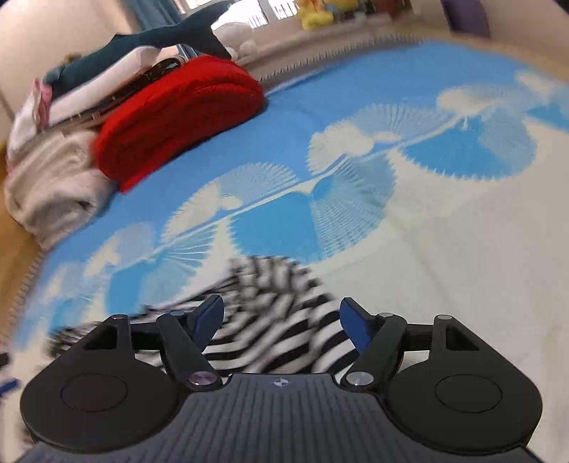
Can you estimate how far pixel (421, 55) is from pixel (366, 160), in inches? My estimate is 24.5 in.
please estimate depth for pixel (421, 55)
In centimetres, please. Its depth is about 61.6 cm.
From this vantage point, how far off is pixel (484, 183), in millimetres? Depth: 250 mm.
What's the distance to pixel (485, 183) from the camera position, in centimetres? 24.9 cm or so.
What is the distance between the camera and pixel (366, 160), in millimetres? Close to 370 mm.
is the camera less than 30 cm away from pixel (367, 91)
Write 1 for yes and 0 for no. 0
